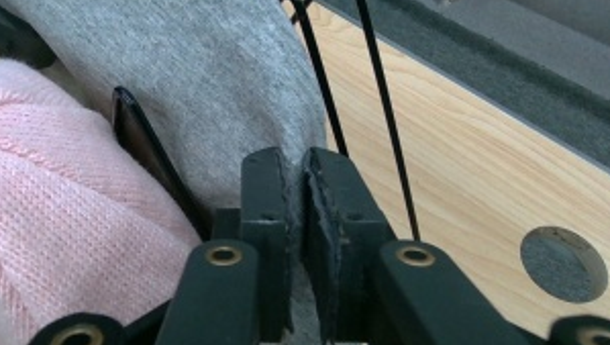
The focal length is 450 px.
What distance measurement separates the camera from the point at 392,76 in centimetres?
37.4

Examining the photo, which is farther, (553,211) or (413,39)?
(413,39)

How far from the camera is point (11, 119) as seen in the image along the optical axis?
9.3 centimetres

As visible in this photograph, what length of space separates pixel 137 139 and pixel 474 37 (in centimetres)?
134.5

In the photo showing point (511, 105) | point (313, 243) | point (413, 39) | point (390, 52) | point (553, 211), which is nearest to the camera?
point (313, 243)

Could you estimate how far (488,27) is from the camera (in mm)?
1318

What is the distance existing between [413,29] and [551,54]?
1.214 feet

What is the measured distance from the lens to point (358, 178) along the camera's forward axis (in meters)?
0.09

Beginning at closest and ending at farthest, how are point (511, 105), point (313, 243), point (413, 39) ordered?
point (313, 243) < point (511, 105) < point (413, 39)

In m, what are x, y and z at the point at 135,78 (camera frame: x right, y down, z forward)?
(-0.049, -0.027, 0.123)

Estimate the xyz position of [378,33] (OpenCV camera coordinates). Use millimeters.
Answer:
(208, -400, 1291)

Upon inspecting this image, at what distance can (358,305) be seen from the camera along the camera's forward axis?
0.08 metres

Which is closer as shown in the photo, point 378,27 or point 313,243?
point 313,243

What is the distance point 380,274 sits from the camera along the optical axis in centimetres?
7.0

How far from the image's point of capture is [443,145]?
1.111 ft

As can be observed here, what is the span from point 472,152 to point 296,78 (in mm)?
256

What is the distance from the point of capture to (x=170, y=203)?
10.7 centimetres

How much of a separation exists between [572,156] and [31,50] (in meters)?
0.35

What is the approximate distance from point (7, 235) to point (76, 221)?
0.047ft

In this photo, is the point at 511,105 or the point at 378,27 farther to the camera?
the point at 378,27

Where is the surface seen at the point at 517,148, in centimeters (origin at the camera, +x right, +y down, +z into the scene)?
(15.3, -1.8, 34.1)

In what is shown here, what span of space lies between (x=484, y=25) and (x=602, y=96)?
35.4 cm

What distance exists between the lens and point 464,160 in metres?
0.33
